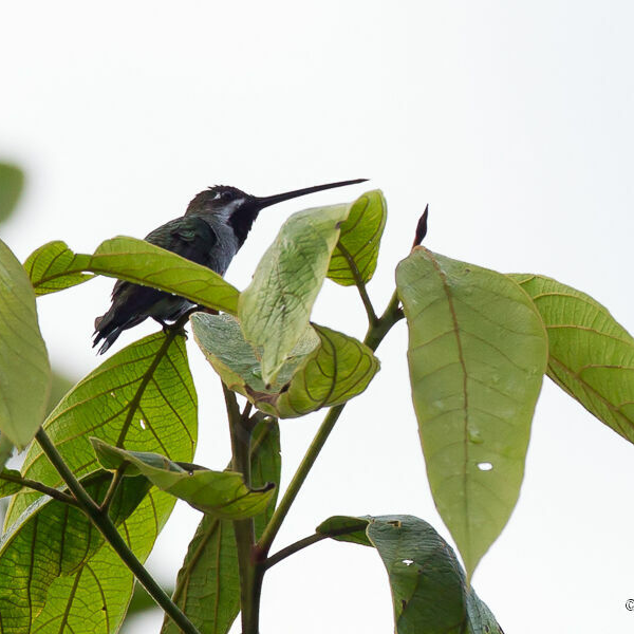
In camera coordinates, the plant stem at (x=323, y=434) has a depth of 46.9 centimetres.
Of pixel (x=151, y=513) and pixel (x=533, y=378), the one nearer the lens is pixel (x=533, y=378).
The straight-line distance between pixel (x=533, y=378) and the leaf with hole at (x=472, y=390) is 1.8 centimetres.
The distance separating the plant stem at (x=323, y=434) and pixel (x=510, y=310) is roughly 7.6 centimetres.
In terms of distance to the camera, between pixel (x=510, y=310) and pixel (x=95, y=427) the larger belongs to pixel (x=95, y=427).
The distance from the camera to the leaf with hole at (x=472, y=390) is 43.0 centimetres.
